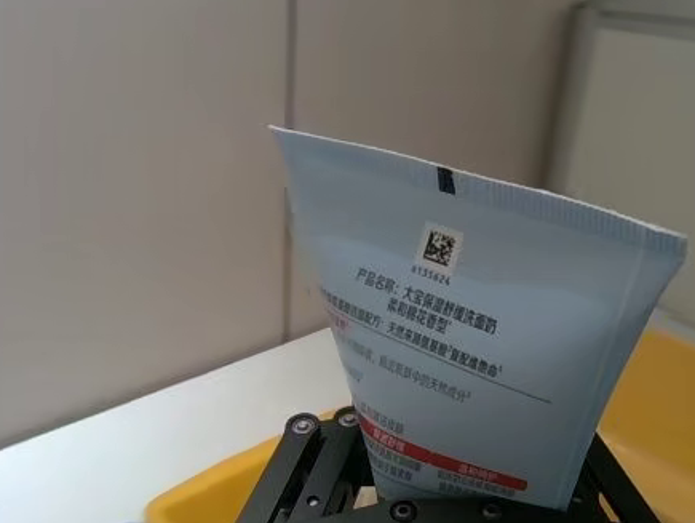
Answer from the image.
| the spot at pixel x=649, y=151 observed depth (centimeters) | 79.0 |
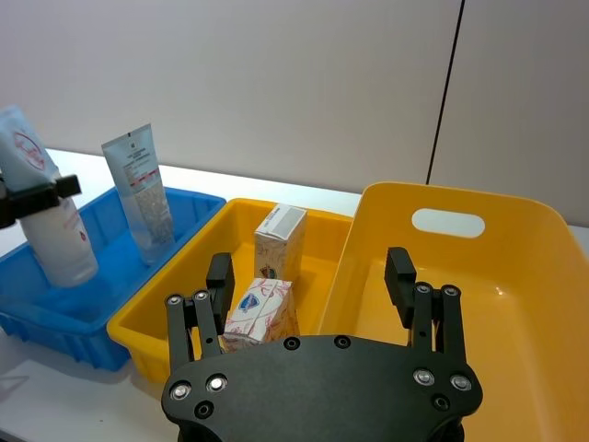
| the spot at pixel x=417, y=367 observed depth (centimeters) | 11.0 |
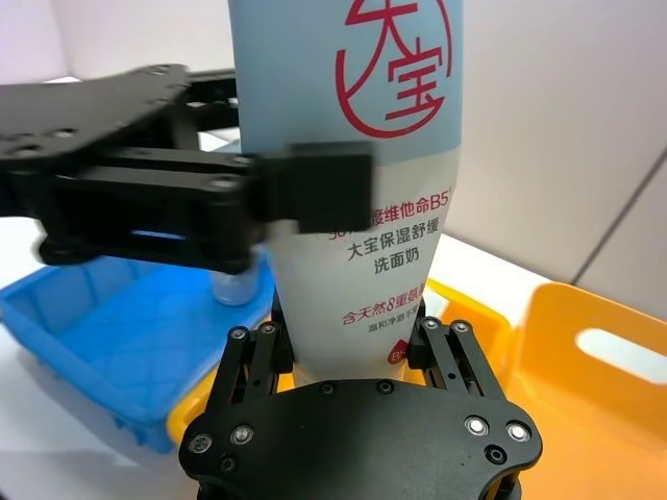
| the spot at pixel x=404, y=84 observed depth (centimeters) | 9.6 |
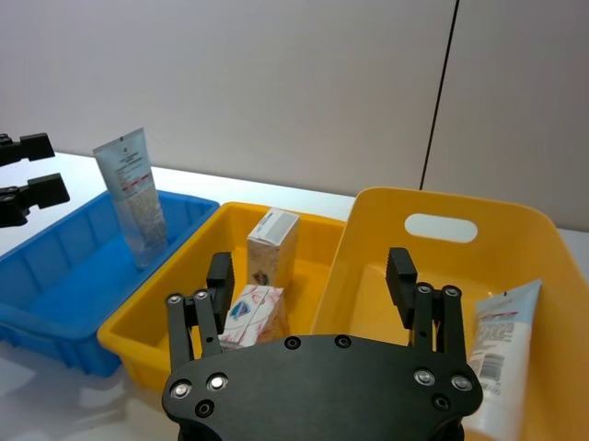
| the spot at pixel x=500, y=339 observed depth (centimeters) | 31.7 |
